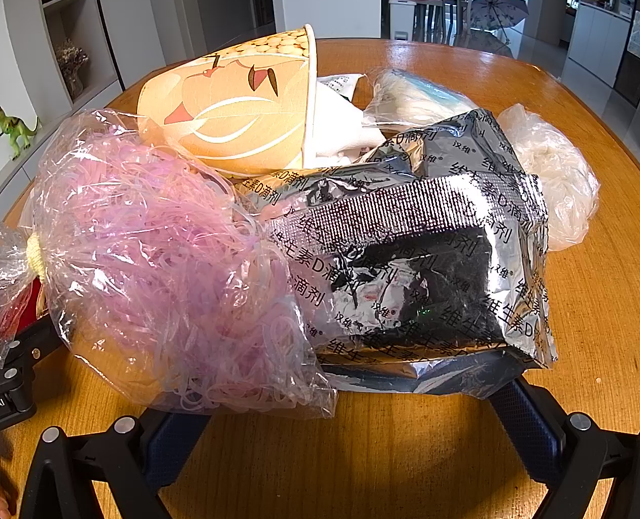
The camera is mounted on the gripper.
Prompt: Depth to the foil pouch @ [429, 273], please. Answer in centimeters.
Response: 6.3 cm.

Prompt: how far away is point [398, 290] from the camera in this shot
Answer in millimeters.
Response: 66 mm.

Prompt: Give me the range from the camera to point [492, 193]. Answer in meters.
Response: 0.061 m.

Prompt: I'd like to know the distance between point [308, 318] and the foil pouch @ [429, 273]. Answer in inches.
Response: 1.2 in.

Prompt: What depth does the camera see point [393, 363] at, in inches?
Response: 2.7 in.

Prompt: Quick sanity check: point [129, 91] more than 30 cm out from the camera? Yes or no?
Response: Yes.

